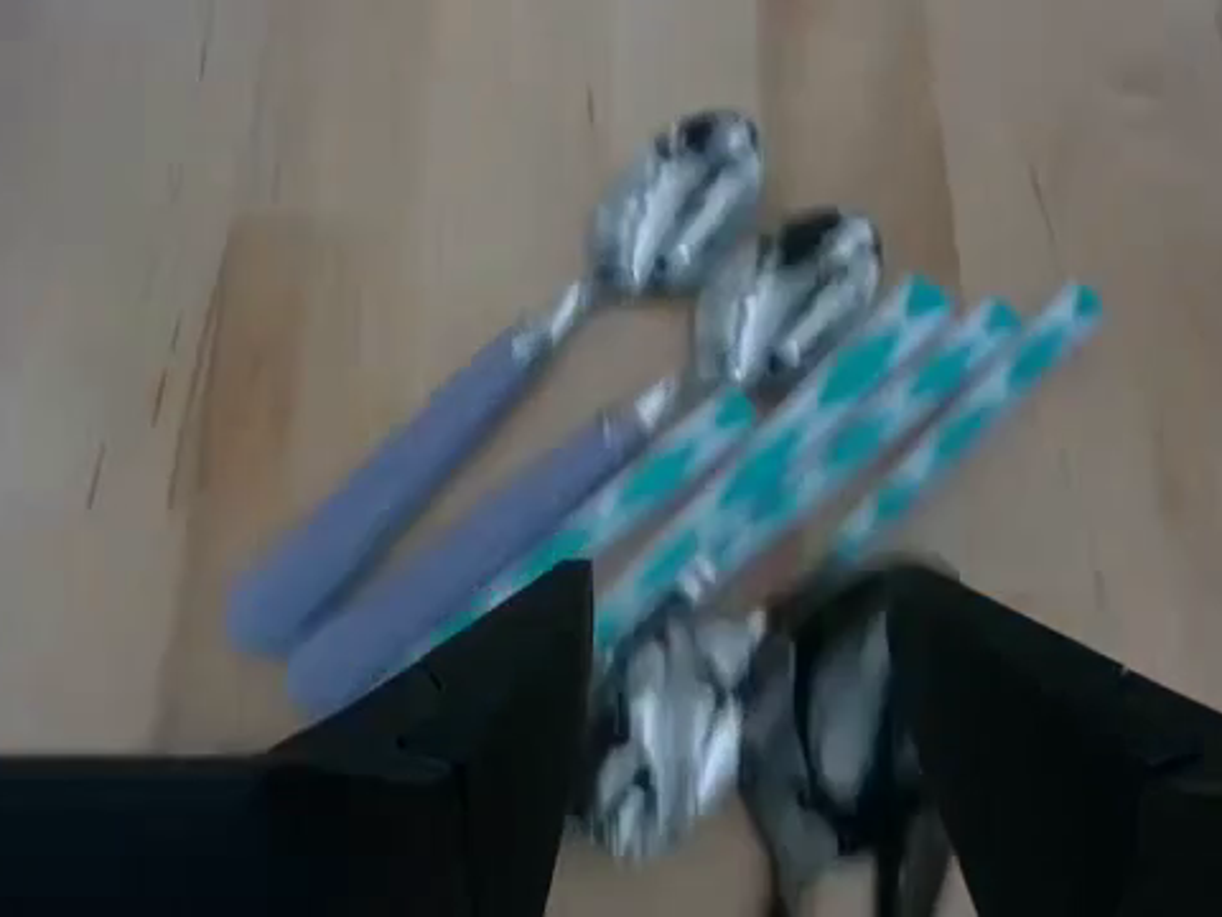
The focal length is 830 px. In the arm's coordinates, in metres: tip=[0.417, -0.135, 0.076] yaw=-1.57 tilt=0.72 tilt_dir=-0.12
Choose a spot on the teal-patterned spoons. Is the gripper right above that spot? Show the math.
Teal-patterned spoons: at (879, 421)
Spot straight below the gripper: (700, 670)
Offset right in the image ≈ 0.043 m
Offset up in the image ≈ 0.056 m
Image right, in the arm's axes = (cos(yaw), sin(yaw)) = (cos(-1.57), sin(-1.57)) = (0.001, -1.000)
Image up, in the arm's axes = (-sin(yaw), cos(yaw)) = (1.000, 0.001)
Move = offset right × image right + offset up × image up = 0.043 × (0.001, -1.000) + 0.056 × (1.000, 0.001) = (0.056, -0.043) m
Target = tip + move = (0.417, -0.135) + (0.056, -0.043) = (0.473, -0.178) m
Length of the move = √(0.056² + (-0.043)²) = 0.071 m
Lined up (within 0.02 m)? 0.071 ≥ 0.02, so no
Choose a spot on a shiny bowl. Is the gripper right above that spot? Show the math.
Shiny bowl: at (663, 739)
Spot straight below the gripper: (700, 670)
Offset right in the image ≈ -0.007 m
Offset up in the image ≈ -0.014 m
Image right, in the arm's axes = (cos(yaw), sin(yaw)) = (cos(-1.57), sin(-1.57)) = (0.001, -1.000)
Image up, in the arm's axes = (-sin(yaw), cos(yaw)) = (1.000, 0.001)
Move = offset right × image right + offset up × image up = -0.007 × (0.001, -1.000) + (-0.014) × (1.000, 0.001) = (-0.014, 0.007) m
Target = tip + move = (0.417, -0.135) + (-0.014, 0.007) = (0.403, -0.128) m
Length of the move = √((-0.014)² + 0.007²) = 0.016 m
Lined up (within 0.02 m)? 0.016 < 0.02, so yes
